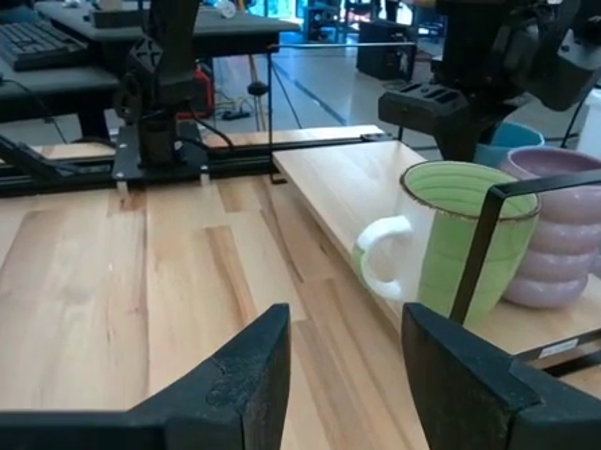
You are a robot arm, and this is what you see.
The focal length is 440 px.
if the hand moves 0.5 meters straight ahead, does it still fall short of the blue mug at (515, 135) no
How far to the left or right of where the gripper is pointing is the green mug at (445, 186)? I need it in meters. 0.083 to the right
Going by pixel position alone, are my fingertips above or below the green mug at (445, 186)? below
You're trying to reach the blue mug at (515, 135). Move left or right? right
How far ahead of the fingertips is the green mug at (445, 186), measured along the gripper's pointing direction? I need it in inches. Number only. 7.9
